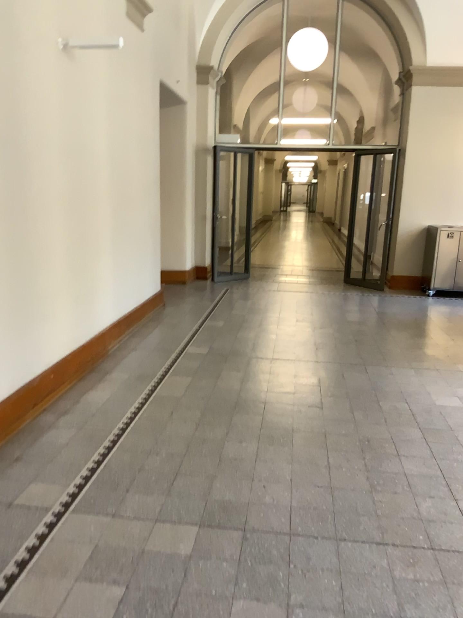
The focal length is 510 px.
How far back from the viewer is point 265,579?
197 centimetres

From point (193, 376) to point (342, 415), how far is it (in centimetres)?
124

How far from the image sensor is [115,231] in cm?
477

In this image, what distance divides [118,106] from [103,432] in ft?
9.98

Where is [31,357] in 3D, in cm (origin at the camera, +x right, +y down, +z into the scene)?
(-128, 35, 331)

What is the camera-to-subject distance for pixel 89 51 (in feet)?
13.0

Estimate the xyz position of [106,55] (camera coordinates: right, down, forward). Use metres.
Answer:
(-1.05, -2.08, 4.33)

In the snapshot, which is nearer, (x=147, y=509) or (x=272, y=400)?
(x=147, y=509)

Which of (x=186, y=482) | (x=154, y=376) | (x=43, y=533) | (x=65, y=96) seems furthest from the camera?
(x=154, y=376)

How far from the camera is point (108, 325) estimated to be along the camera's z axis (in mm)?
4711

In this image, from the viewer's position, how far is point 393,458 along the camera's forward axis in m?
2.89

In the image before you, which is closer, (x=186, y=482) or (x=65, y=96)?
(x=186, y=482)

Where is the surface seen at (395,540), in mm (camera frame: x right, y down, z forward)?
(713, 1031, 2217)

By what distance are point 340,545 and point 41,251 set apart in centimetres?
248

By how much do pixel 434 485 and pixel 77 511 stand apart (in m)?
1.78

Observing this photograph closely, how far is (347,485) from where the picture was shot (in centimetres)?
263

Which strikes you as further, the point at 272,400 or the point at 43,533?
the point at 272,400

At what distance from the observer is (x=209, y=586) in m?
1.93

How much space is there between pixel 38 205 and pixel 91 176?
0.96m

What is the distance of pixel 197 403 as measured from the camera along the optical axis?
11.8 ft

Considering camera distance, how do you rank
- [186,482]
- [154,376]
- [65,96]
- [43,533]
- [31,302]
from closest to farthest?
[43,533]
[186,482]
[31,302]
[65,96]
[154,376]

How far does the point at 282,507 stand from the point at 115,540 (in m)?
0.78

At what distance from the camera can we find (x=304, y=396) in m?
3.76
